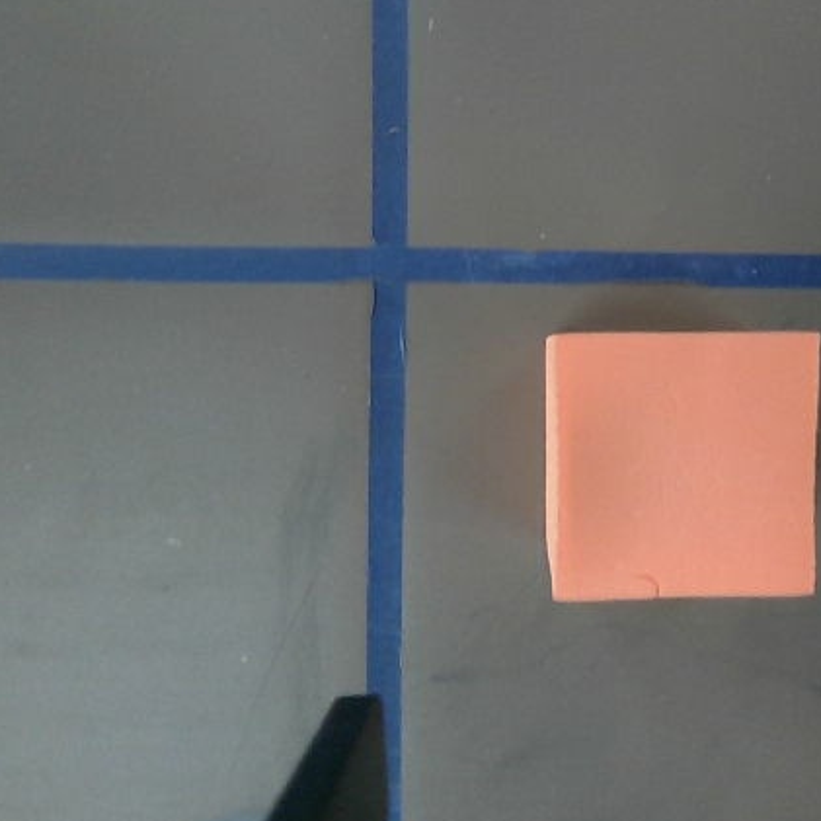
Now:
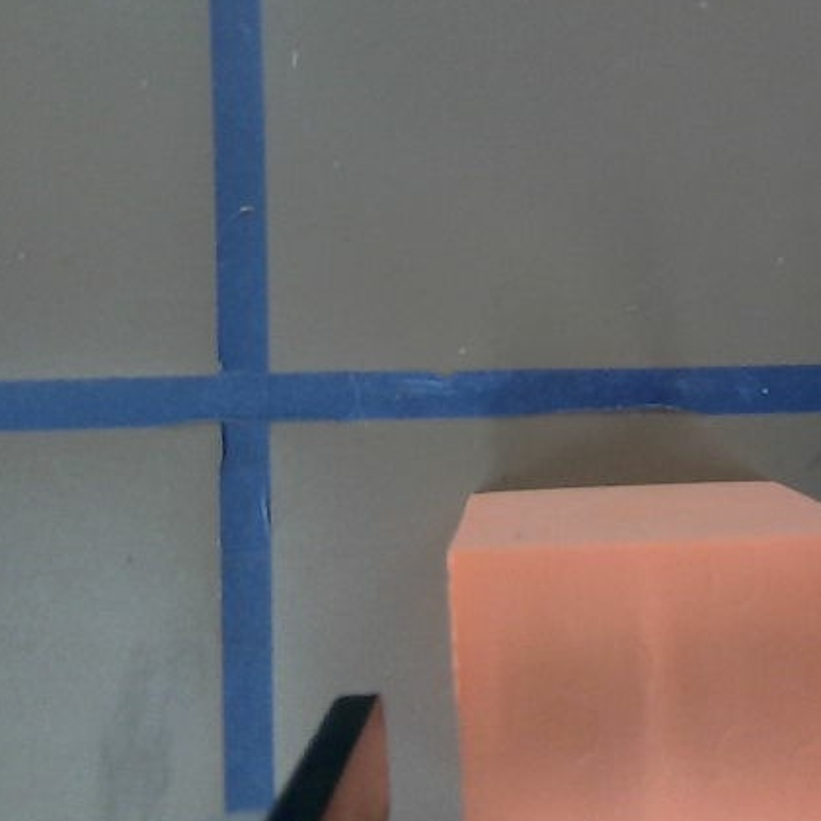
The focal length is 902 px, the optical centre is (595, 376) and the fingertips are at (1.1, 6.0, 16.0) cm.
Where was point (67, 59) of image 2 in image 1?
[269, 18]
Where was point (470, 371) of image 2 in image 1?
[548, 251]
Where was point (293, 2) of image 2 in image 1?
out of view
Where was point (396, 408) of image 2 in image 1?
[495, 275]
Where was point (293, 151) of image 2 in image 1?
[428, 89]
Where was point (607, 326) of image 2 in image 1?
[644, 222]
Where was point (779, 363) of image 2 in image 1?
[765, 252]
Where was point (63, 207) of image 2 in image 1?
[263, 125]
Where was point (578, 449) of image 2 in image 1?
[621, 308]
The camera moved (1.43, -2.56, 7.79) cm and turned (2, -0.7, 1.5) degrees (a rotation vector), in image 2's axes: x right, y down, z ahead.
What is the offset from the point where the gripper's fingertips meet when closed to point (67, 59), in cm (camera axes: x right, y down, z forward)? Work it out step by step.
Same point in image 1: (269, 18)
Lens distortion: small
With the camera's turn undone = (269, 18) rotated by (-2, 0.7, -1.5) degrees = (277, 64)
Disparity in x = 277 - 67 = 210 px
Pixels from centre = 277 - 595 = -318 px
Depth = (focal length · move right - pixels from centre · move ahead) / disparity = (902 · 1.43 - (-318) · 7.79) / 210 = (1289.86 - (-2477.22)) / 210 = 3767.08 / 210 = 17.9 cm
Right of the camera = (x - centre x) · depth / focal length = (67 - 595) · 17.9 / 902 = -10.5 cm
Down from the camera = (y - centre y) · depth / focal length = (59 - 376) · 17.9 / 902 = -6.3 cm
Offset = (right, down, depth) - fingertips = (-10.5, -6.3, 17.9) - (1.1, 6.0, 16.0) = (-11.6, -12.3, 1.9) cm
Between the fingers? no
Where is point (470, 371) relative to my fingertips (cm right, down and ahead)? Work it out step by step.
Same point in image 1: (548, 251)
Lens distortion: small
With the camera's turn undone = (548, 251) rotated by (-2, 0.7, -1.5) degrees = (556, 284)
Disparity in y = 284 - 371 = -87 px
Pixels from centre = 284 - 376 = -92 px
Depth = (focal length · move down - pixels from centre · move ahead) / disparity = (902 · (-2.56) - (-92) · 7.79) / (-87) = (-2309.12 - (-716.68)) / (-87) = -1592.44 / (-87) = 18.3 cm
Right of the camera = (x - centre x) · depth / focal length = (470 - 595) · 18.3 / 902 = -2.5 cm
Down from the camera = (y - centre y) · depth / focal length = (371 - 376) · 18.3 / 902 = -0.1 cm
Offset = (right, down, depth) - fingertips = (-2.5, -0.1, 18.3) - (1.1, 6.0, 16.0) = (-3.6, -6.1, 2.3) cm
Between the fingers? no
